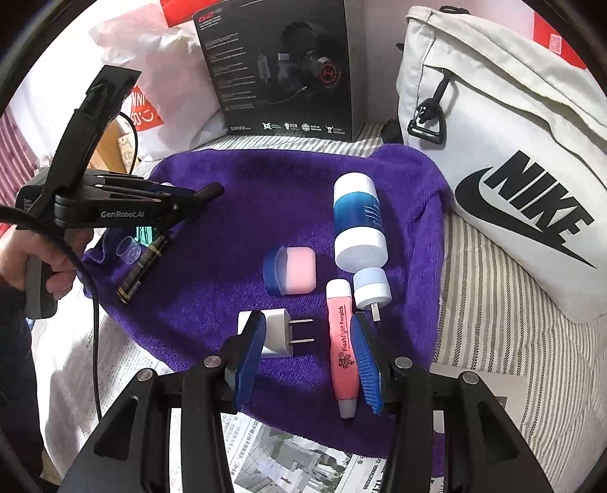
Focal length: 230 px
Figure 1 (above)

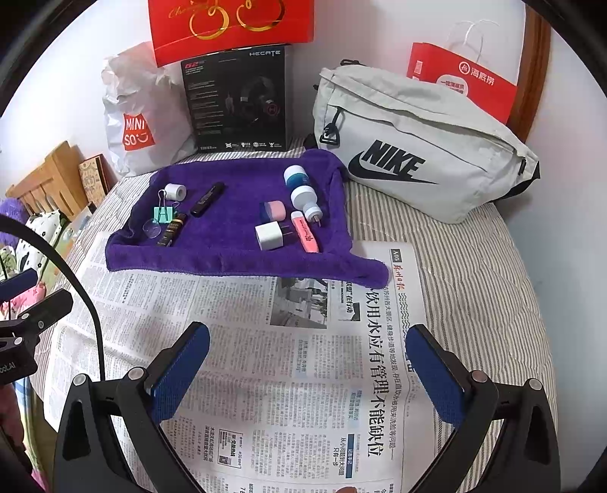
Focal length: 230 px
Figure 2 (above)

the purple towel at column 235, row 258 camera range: 9.9 inches.
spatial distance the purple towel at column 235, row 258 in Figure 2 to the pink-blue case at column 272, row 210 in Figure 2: 3.7 inches.
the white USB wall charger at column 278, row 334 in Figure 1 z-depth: 4.8 inches.
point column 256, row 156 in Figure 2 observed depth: 17.6 inches.
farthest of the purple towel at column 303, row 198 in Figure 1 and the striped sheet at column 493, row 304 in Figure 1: The purple towel.
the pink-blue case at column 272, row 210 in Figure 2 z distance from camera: 12.2 inches.
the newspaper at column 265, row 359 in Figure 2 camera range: 8.4 inches.
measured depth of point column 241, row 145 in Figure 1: 12.5 inches.
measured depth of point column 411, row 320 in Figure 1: 4.8 inches.
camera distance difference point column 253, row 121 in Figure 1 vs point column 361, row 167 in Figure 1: 4.4 inches.
